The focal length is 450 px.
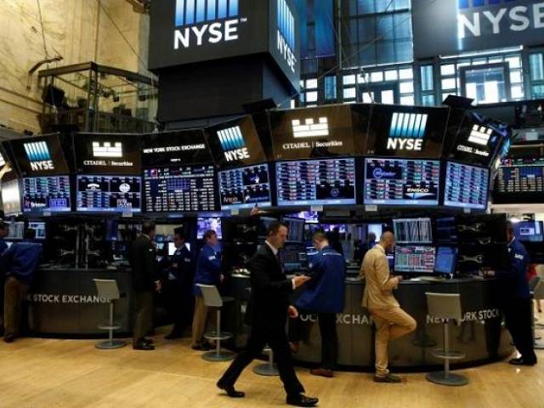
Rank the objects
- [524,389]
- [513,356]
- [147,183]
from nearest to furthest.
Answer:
[524,389], [513,356], [147,183]

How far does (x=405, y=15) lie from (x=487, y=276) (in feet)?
41.4

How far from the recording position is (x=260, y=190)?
5.94 meters

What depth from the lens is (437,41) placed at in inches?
291

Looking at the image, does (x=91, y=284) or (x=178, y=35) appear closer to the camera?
(x=91, y=284)

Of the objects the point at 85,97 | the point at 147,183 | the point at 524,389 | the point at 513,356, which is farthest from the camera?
the point at 85,97

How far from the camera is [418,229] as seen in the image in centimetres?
561

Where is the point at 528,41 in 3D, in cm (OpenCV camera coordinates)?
(386, -245, 670)

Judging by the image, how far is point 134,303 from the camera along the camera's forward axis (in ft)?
20.1

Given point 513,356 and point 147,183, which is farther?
point 147,183

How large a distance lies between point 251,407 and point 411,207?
317 centimetres

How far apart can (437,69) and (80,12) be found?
435 inches

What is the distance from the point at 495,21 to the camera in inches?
276

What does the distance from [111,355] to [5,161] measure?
491 centimetres

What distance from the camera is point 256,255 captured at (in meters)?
3.73

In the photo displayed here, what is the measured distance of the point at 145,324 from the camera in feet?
18.4

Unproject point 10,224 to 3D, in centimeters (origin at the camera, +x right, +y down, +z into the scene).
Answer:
(-610, 49, 1039)

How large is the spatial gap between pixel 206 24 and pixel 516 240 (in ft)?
19.9

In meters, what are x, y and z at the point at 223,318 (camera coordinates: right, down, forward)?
(-0.63, 1.47, 5.74)

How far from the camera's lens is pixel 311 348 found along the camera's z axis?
15.8 feet

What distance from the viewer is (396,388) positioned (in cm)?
416

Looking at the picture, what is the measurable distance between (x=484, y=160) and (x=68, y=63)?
1234 centimetres

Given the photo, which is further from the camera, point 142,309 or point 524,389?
point 142,309
